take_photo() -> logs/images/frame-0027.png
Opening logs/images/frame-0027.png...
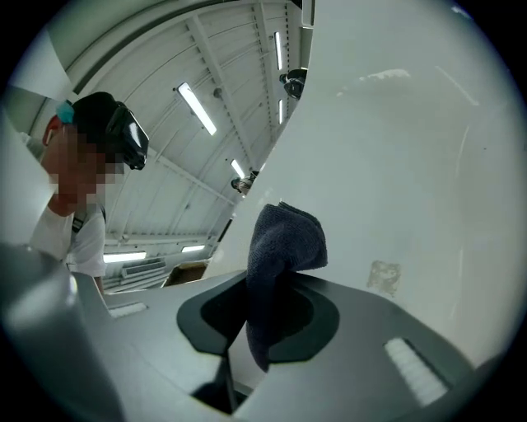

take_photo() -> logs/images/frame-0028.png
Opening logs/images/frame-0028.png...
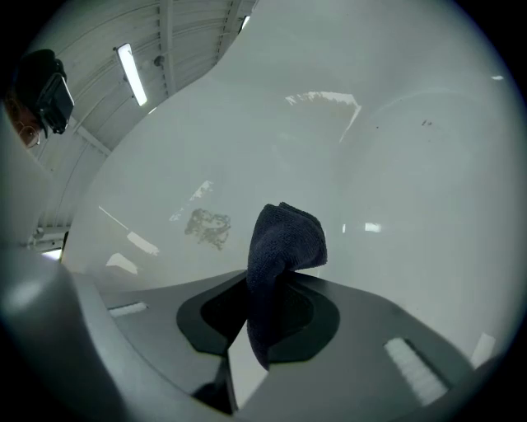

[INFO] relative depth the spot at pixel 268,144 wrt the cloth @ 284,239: 14 centimeters.
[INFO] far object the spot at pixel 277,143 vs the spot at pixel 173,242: The spot at pixel 277,143.
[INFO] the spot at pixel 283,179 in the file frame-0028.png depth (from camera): 21 centimeters.
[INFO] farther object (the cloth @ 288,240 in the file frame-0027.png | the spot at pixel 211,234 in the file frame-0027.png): The spot at pixel 211,234 in the file frame-0027.png.
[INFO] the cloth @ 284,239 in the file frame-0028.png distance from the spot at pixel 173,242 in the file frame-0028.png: 15 centimeters.
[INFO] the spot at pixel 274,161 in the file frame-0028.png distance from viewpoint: 21 centimeters.
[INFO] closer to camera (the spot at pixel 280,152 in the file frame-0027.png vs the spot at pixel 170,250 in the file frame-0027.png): The spot at pixel 280,152 in the file frame-0027.png.
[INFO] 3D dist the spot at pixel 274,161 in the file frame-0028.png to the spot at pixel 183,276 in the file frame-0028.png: 23 centimeters.
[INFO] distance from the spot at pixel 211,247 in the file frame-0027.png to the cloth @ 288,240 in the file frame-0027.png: 576 centimeters.
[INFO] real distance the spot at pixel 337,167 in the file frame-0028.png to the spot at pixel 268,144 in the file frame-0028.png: 14 centimeters.
